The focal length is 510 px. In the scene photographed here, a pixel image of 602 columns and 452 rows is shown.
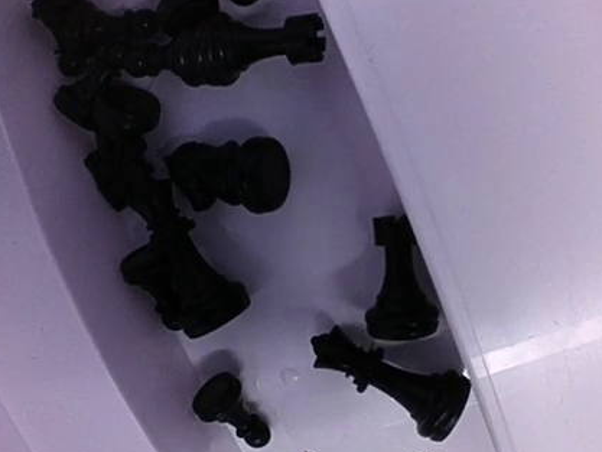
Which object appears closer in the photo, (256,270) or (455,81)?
(455,81)

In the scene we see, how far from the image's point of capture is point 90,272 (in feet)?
0.401

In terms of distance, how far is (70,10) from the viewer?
11.9 centimetres

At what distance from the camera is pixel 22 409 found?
0.174 meters

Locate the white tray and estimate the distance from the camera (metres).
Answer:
[572, 114], 0.106 metres

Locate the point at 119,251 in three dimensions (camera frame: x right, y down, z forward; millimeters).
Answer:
(-50, 7, 134)

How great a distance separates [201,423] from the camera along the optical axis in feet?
0.457

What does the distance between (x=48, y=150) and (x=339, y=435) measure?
0.112 m

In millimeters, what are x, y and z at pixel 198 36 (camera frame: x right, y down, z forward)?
(-23, -42, 107)

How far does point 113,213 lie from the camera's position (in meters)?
0.137

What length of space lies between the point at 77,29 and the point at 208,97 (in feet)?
0.134

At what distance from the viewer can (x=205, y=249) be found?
135mm

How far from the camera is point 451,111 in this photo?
0.371 ft

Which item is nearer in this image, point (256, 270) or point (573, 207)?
point (573, 207)

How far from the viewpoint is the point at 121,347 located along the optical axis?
12.3 cm

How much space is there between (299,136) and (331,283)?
3.8 centimetres
